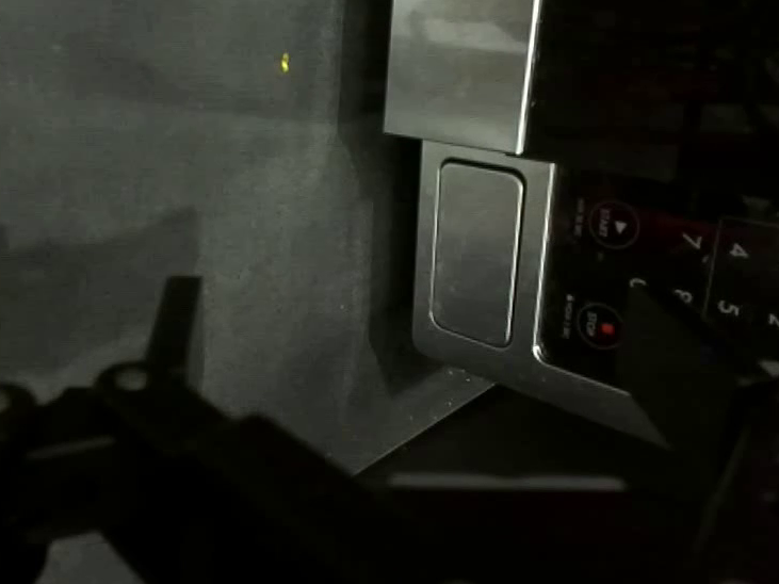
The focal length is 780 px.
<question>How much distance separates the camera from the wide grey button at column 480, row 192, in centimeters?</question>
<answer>28.1 cm</answer>
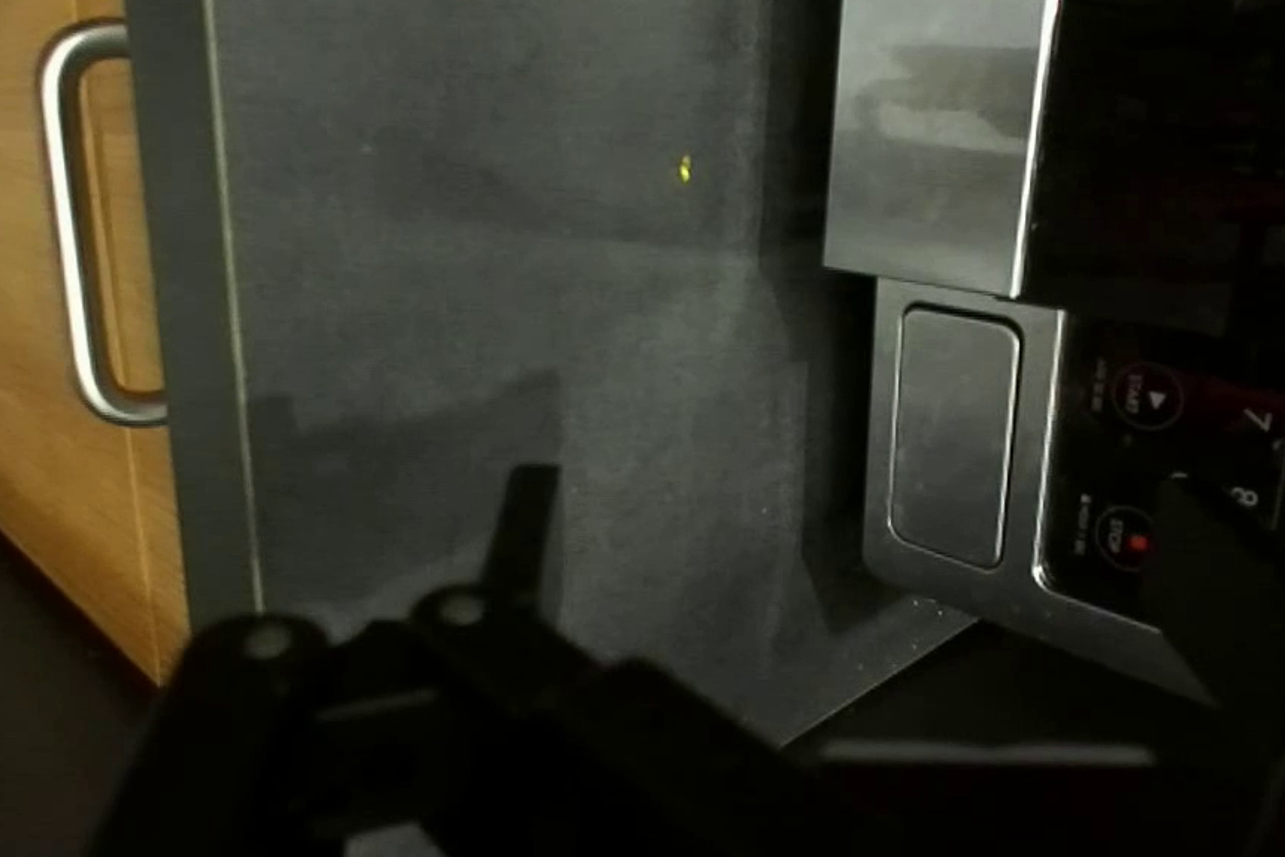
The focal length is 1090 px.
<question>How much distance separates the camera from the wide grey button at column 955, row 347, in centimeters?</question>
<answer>28.1 cm</answer>
